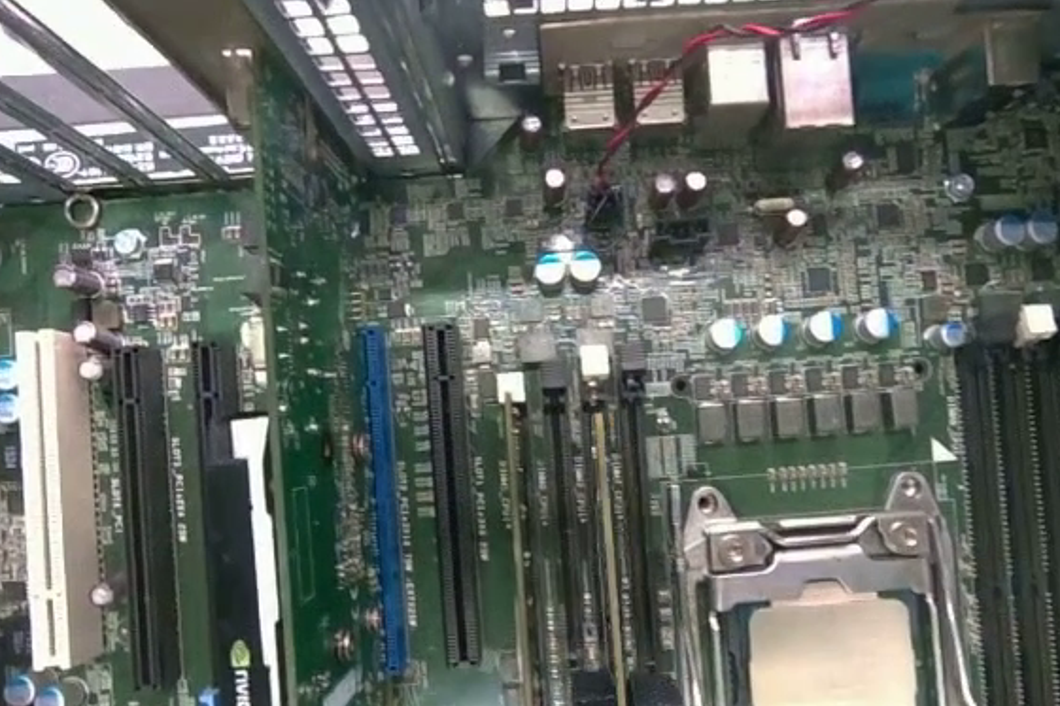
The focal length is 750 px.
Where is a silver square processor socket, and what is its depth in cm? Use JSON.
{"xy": [834, 663], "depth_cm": 19.5}
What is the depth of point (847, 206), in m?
0.21
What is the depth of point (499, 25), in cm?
17.1
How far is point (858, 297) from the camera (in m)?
0.21
